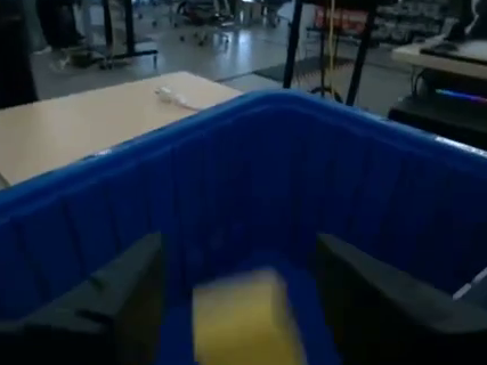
which direction should the robot hand go, and how much, to face the yellow block at (244, 325) straight on
I need it in millimetres. A rough figure will do. right 0 mm; down 6 mm
Tell me whether the blue bin at (61, 241) is left or right of the end effector. left
how far forward along the approach axis is the blue bin at (61, 241) relative to the finger tips
I need it in millimetres. A rough figure will do. about 140 mm
